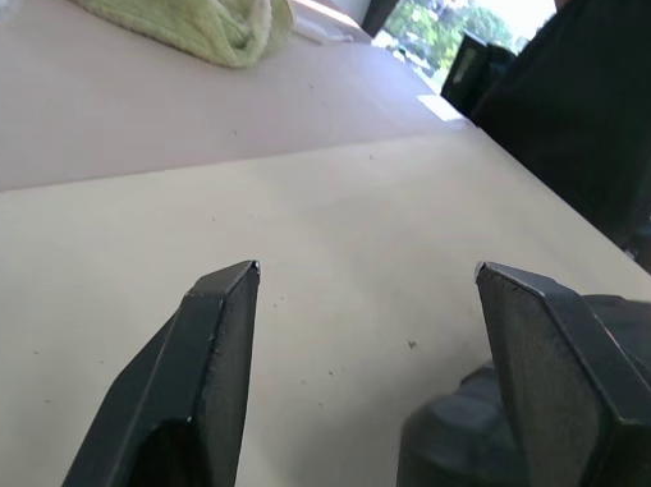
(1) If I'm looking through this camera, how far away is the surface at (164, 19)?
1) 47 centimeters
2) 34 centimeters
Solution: 2)
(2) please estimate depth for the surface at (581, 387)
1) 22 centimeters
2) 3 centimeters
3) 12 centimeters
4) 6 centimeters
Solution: 4)
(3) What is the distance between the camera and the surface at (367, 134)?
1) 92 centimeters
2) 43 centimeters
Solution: 2)
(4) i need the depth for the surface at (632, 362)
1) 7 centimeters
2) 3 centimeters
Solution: 1)
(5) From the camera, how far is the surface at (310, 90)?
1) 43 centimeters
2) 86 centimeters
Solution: 1)
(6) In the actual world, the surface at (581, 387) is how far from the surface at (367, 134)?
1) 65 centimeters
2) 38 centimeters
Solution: 2)
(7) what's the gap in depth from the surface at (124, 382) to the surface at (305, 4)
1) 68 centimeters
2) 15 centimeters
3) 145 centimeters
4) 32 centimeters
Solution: 1)
